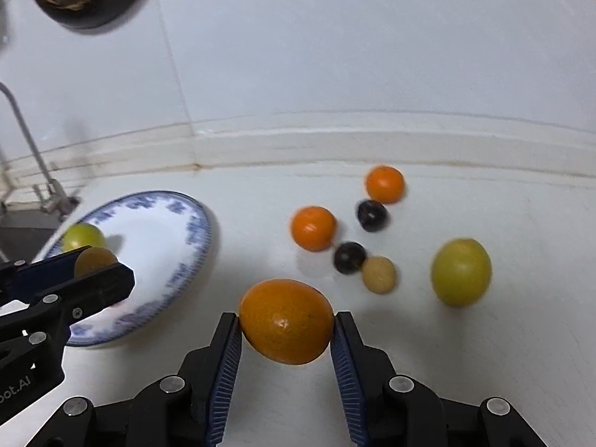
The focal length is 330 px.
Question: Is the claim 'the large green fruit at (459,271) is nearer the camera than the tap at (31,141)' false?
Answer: no

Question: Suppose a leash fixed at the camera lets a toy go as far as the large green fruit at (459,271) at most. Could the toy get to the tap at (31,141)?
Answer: no

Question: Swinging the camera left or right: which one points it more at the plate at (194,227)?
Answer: left

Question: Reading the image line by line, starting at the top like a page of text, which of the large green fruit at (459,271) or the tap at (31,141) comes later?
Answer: the large green fruit

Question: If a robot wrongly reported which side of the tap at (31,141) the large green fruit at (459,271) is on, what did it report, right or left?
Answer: left

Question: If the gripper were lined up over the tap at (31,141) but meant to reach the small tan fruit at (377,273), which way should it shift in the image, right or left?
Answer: right

